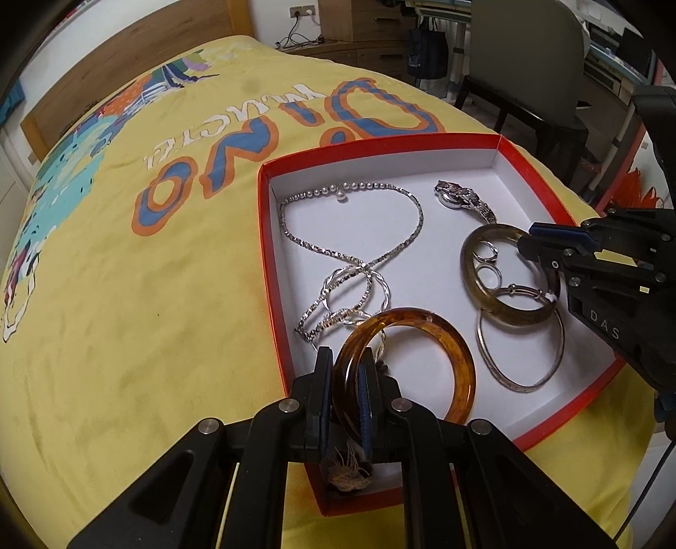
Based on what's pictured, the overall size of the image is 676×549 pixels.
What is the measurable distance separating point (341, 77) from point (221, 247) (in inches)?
15.33

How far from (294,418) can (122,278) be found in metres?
0.207

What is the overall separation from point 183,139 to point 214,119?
60mm

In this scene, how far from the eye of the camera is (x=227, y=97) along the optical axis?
0.365 meters

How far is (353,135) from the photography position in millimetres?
220

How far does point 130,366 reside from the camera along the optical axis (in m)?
0.131

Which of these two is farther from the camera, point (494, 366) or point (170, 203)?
point (170, 203)

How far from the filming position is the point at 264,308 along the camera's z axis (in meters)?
0.150

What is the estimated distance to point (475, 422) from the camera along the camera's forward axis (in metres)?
0.063

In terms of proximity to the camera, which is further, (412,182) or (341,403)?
(412,182)

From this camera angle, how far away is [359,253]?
166mm

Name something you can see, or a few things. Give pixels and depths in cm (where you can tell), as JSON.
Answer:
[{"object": "amber bangle", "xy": [460, 362]}, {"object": "red box", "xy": [270, 253], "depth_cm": 13.8}, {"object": "yellow cover", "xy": [126, 317], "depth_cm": 14.9}]

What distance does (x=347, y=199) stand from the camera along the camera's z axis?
7.37 inches

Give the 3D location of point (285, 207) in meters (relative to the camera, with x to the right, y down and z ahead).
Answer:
(-0.044, -0.061, 0.187)

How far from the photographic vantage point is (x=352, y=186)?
0.188 m

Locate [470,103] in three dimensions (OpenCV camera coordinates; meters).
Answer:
(0.871, -1.271, 1.297)

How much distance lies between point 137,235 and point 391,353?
0.797 feet

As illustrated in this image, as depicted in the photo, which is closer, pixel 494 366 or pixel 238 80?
pixel 494 366
